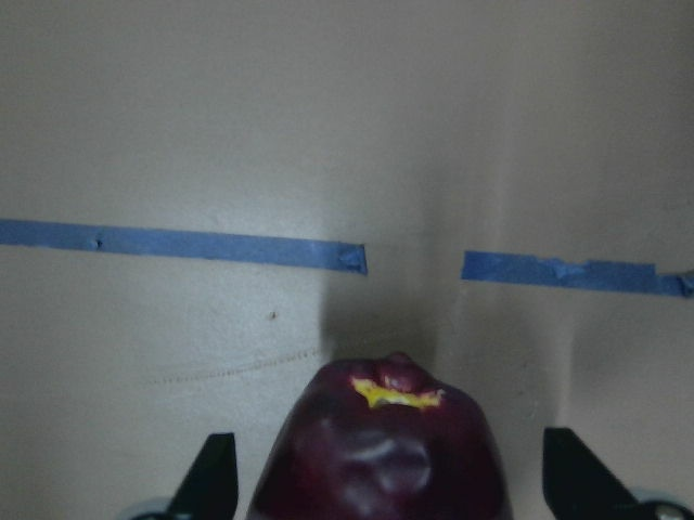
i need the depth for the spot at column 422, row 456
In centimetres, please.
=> Looks like 12.9 cm.
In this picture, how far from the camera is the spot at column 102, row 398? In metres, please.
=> Roughly 0.201 m from the viewpoint.
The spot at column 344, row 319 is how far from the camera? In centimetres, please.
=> Looks like 17.9 cm.
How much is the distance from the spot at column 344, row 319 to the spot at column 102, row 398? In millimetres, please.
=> Somewhere around 105 mm.
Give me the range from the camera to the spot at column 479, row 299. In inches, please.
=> I'd say 6.7 in.
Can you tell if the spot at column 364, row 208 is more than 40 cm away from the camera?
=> No.
